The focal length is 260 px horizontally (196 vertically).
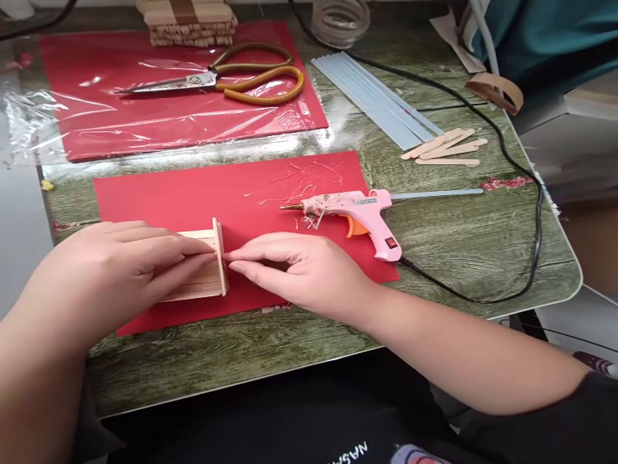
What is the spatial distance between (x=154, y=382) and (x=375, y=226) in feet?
0.987

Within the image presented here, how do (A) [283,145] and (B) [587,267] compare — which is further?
(B) [587,267]

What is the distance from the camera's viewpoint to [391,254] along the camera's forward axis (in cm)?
29.1

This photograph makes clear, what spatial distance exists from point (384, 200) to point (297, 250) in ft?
0.456

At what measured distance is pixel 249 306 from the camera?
11.08 inches

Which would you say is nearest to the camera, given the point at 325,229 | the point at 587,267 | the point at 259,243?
the point at 259,243

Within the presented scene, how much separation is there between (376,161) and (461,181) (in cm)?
11.9

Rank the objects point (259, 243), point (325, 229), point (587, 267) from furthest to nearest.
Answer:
point (587, 267)
point (325, 229)
point (259, 243)

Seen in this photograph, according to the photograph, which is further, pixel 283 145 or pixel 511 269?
pixel 511 269

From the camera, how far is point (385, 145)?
334 mm

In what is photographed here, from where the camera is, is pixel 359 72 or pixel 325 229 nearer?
pixel 325 229

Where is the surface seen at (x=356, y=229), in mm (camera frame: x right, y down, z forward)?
(53, -4, 297)

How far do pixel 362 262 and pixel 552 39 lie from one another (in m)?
0.488

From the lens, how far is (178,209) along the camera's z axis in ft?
0.891

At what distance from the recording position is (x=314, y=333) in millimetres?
286

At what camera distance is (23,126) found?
24.9 cm

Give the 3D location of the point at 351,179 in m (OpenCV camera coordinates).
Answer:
(0.051, -0.084, 0.317)

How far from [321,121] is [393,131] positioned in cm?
9.6

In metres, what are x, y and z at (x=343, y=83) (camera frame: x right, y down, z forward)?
(0.045, -0.259, 0.334)

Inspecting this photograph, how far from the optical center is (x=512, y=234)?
1.160 ft

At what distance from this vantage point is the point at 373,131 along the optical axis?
13.10 inches

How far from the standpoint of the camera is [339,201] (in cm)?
28.4

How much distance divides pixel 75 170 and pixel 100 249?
18.5 cm
